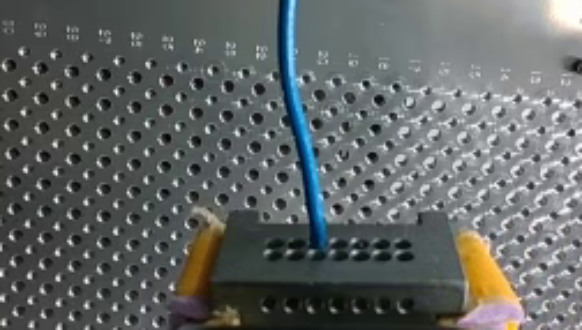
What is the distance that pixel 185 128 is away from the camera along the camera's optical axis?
0.472 metres

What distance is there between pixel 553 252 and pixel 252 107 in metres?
0.237

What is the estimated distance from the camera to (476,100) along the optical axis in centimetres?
45.5

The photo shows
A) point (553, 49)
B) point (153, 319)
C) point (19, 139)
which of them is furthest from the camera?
point (153, 319)

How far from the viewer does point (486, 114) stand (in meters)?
0.458

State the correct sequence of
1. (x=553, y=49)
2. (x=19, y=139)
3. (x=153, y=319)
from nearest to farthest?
(x=553, y=49)
(x=19, y=139)
(x=153, y=319)

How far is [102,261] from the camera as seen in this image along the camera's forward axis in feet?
1.663

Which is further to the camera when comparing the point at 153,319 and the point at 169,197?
the point at 153,319

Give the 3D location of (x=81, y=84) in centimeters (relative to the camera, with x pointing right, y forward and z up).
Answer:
(-13.7, 46.5, 5.3)

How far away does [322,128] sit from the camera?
0.467m

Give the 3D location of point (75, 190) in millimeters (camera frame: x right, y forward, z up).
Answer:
(-149, 492, -17)

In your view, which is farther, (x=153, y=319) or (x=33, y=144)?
(x=153, y=319)

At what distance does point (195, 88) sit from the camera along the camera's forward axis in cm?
46.4

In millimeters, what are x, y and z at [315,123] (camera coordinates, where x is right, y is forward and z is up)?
(16, 469, 28)

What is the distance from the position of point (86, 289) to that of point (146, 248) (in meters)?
0.056

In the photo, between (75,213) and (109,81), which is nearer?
(109,81)

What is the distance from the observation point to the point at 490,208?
1.577 ft

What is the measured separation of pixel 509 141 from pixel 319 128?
0.423ft

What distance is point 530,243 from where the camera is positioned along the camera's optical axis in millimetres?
488

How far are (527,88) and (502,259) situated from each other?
12.5 centimetres

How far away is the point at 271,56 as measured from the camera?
1.485ft

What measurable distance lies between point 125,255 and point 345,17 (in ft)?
0.749

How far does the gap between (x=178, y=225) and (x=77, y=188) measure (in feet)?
0.242
